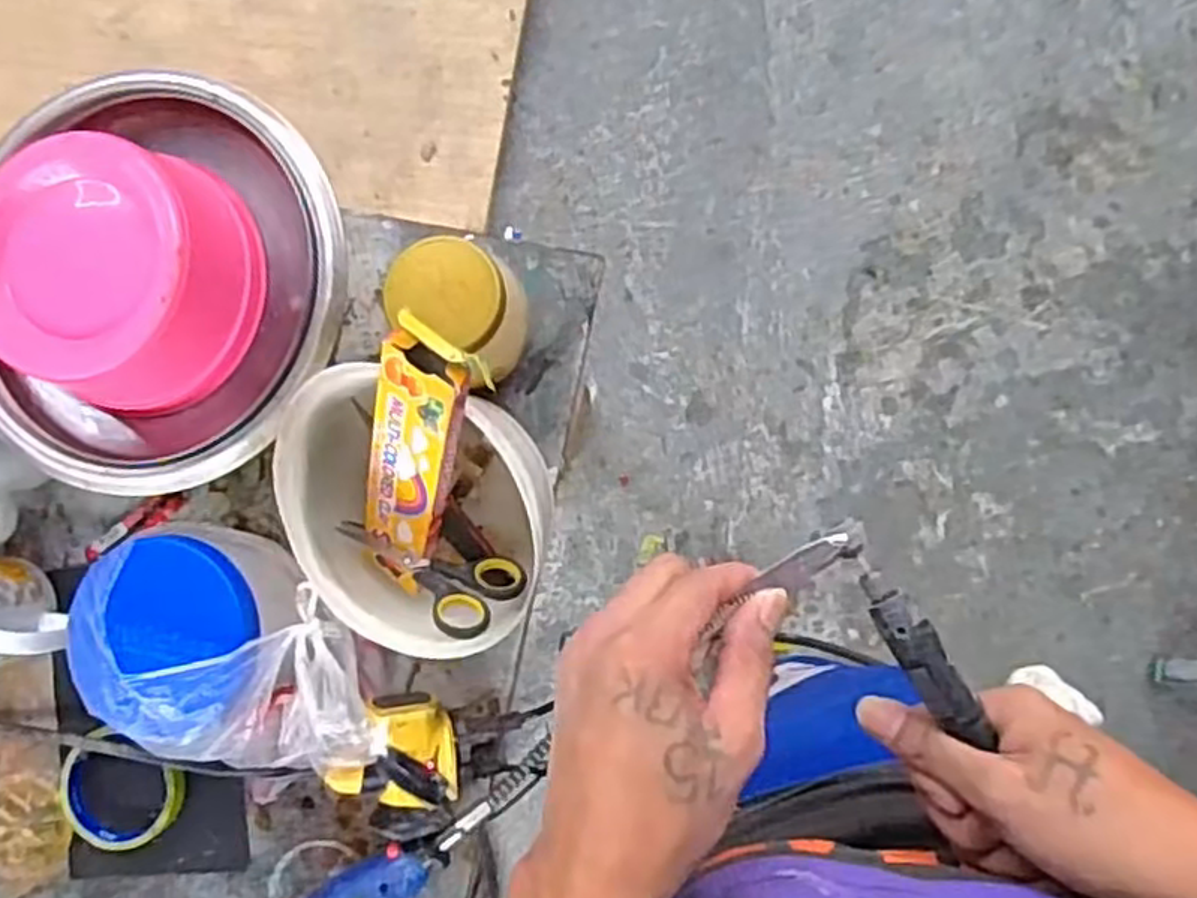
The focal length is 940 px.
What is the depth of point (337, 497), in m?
0.523
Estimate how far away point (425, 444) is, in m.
0.546
